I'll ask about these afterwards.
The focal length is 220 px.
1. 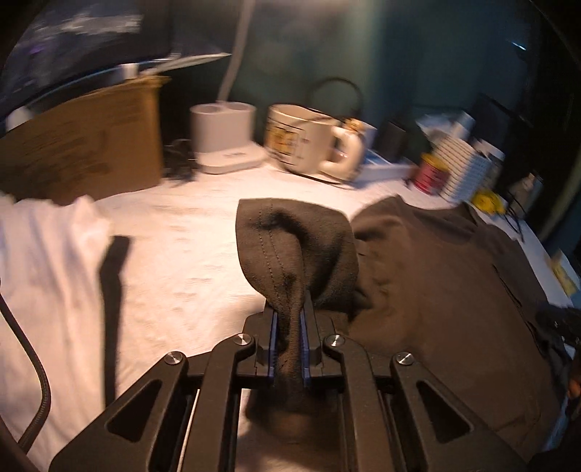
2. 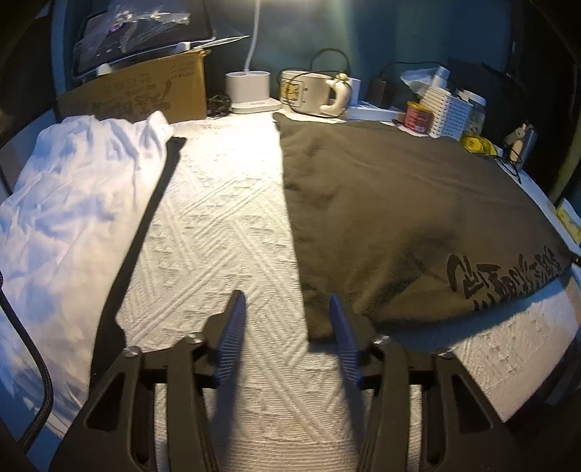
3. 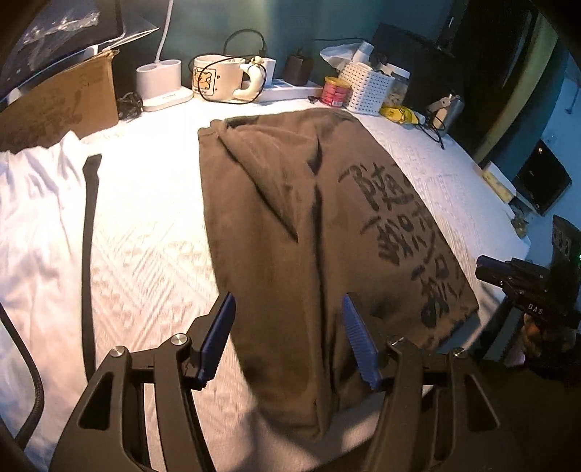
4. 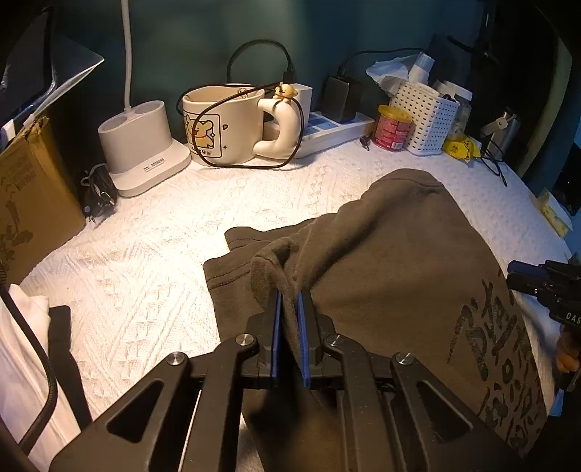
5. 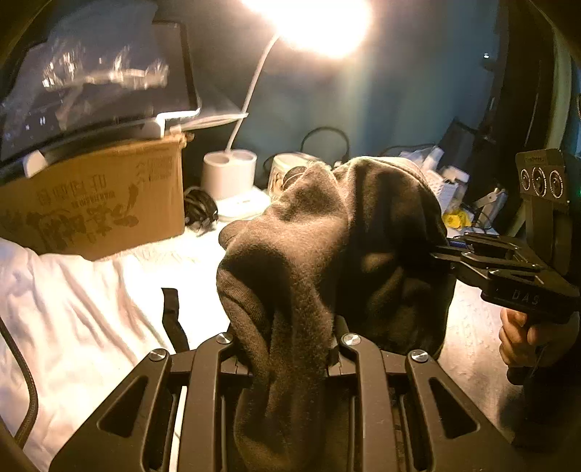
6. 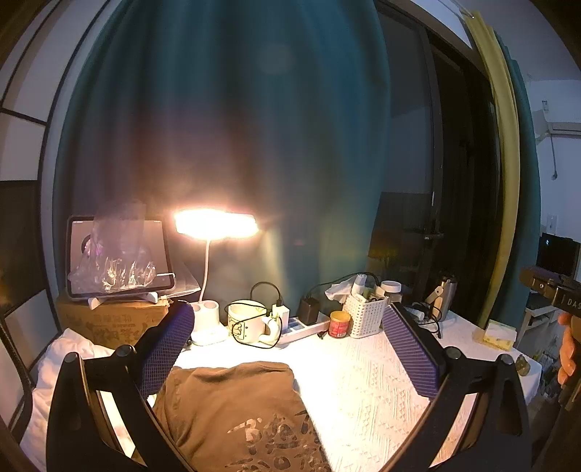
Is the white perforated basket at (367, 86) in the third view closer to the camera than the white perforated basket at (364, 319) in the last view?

Yes

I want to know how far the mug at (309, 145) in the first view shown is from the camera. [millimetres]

278mm

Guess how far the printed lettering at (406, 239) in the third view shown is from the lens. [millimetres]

212mm

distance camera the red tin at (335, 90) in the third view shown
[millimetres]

390mm

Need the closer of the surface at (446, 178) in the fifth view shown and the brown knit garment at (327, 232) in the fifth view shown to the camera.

The brown knit garment at (327, 232) in the fifth view shown

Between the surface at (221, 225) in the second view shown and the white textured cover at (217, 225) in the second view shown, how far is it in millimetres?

3mm

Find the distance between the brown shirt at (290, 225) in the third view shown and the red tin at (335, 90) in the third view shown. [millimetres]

384mm

